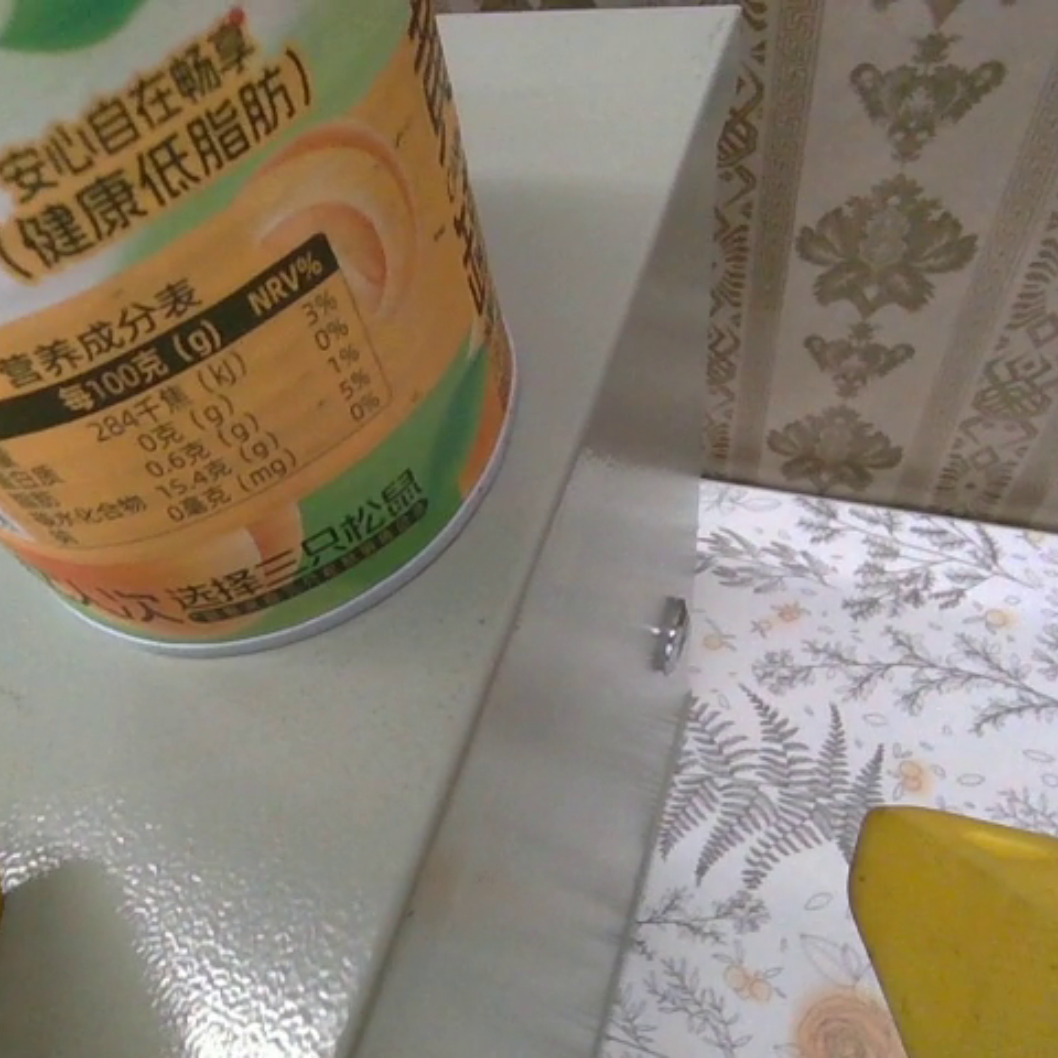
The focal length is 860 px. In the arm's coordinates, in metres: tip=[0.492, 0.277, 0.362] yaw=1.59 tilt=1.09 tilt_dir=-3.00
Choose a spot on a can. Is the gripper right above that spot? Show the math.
Can: pixel (139, 274)
Going straight down, the gripper lands at: (425, 856)
Error right in the image ≈ -0.006 m
Error up in the image ≈ 0.025 m
Image right, in the arm's axes = (cos(yaw), sin(yaw)) = (cos(1.59), sin(1.59)) = (-0.019, 1.000)
Image up, in the arm's axes = (-sin(yaw), cos(yaw)) = (-1.000, -0.019)
Move = error right · image right + error up · image up = -0.006 · (-0.019, 1.000) + 0.025 · (-1.000, -0.019) = (-0.025, -0.006) m
Goal = tip + move = (0.492, 0.277) + (-0.025, -0.006) = (0.467, 0.271) m
Distance to move = √((-0.025)² + (-0.006)²) = 0.026 m
Lined up (within 0.02 m)? 0.026 ≥ 0.02, so no
